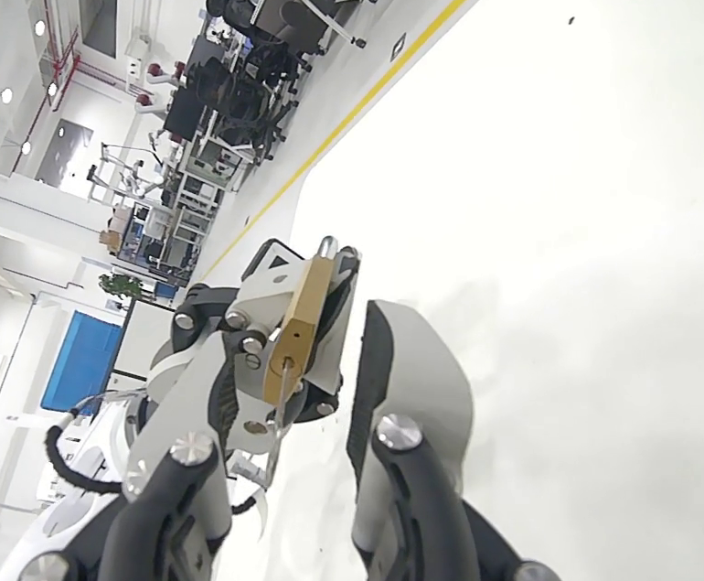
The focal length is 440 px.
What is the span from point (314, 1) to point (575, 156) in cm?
340.6

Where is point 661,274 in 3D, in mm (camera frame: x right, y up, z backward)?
(120, 5, -188)

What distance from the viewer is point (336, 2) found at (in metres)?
3.087

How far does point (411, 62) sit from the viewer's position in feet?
7.654

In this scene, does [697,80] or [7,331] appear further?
[7,331]

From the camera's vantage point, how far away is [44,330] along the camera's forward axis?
5.402m

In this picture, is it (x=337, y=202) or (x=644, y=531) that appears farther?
(x=337, y=202)

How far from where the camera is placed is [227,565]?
0.483 m

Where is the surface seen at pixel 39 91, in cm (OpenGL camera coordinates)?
(-420.3, 280.4, -559.3)

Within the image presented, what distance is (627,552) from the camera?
160 mm

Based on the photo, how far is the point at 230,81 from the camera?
419.6cm

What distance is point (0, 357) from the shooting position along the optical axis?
5195mm

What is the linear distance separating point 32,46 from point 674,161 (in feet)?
23.377

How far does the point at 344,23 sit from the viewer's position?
372.1 cm

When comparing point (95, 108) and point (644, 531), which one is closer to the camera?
point (644, 531)

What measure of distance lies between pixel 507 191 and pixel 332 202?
263 millimetres

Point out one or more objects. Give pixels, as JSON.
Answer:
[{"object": "key", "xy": [277, 423]}]

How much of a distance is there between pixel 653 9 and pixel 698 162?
0.093 metres
